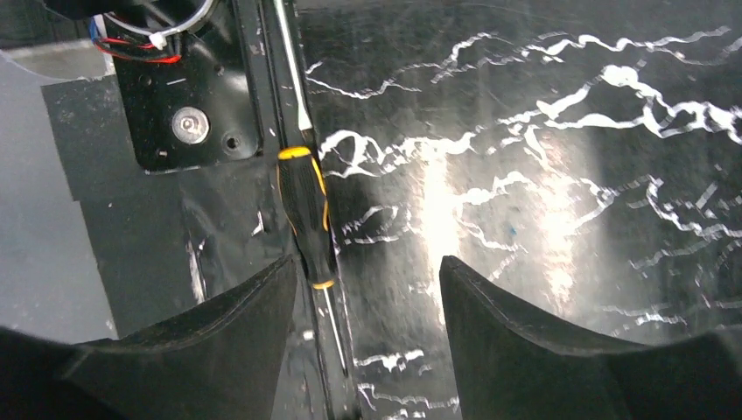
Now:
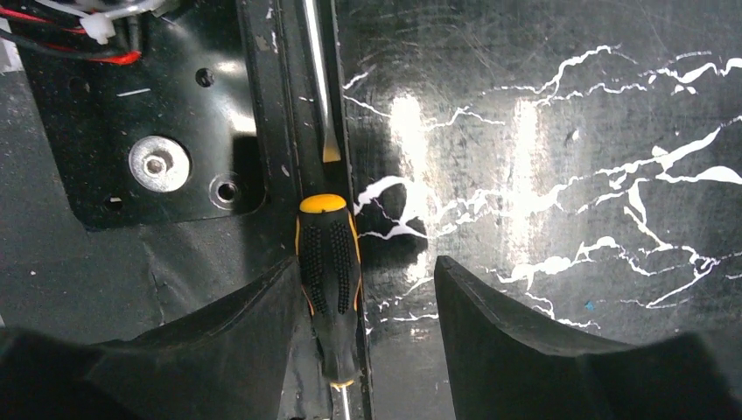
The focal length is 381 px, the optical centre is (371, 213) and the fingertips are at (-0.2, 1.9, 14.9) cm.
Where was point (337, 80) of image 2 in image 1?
[302, 68]
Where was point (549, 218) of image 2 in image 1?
[466, 159]
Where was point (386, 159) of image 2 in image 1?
[339, 119]
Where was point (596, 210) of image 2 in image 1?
[503, 152]
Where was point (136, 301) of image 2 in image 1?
[173, 226]
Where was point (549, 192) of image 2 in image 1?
[462, 138]
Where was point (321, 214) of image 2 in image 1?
[292, 159]
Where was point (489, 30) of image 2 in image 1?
[400, 29]
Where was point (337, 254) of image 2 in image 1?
[306, 188]
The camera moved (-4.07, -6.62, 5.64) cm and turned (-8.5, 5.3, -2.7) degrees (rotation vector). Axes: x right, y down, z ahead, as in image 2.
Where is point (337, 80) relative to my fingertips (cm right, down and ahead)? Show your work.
In image 1: (302, 68)
Lens distortion: small
Corrected for the turn = (302, 68) rotated by (8.5, -5.3, 2.7) degrees = (267, -10)
Disparity in y = -10 - 80 = -90 px
Pixels from centre = -10 - 213 = -223 px
Depth = (focal length * move down - pixels from centre * move ahead) / disparity = (381 * (-6.62) - (-223) * 5.64) / (-90) = (-2522.22 - (-1257.72)) / (-90) = -1264.5 / (-90) = 14.1 cm
Right of the camera = (x - centre x) * depth / focal length = (337 - 371) * 14.1 / 381 = -1.3 cm
Down from the camera = (y - centre y) * depth / focal length = (80 - 213) * 14.1 / 381 = -4.9 cm
Offset = (right, down, depth) - fingertips = (-1.3, -4.9, 14.1) - (-0.2, 1.9, 14.9) = (-1.1, -6.8, -0.8) cm
Between the fingers? no
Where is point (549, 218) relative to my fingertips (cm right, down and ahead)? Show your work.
In image 1: (466, 159)
Lens distortion: small
Corrected for the turn = (466, 159) rotated by (8.5, -5.3, 2.7) degrees = (435, 105)
Disparity in x = 435 - 549 = -114 px
Pixels from centre = 435 - 371 = 64 px
Depth = (focal length * move right - pixels from centre * move ahead) / disparity = (381 * (-4.07) - 64 * 5.64) / (-114) = (-1550.67 - 360.96) / (-114) = -1911.63 / (-114) = 16.8 cm
Right of the camera = (x - centre x) * depth / focal length = (549 - 371) * 16.8 / 381 = 7.8 cm
Down from the camera = (y - centre y) * depth / focal length = (218 - 213) * 16.8 / 381 = 0.2 cm
Offset = (right, down, depth) - fingertips = (7.8, 0.2, 16.8) - (-0.2, 1.9, 14.9) = (8.0, -1.7, 1.9) cm
Between the fingers? no
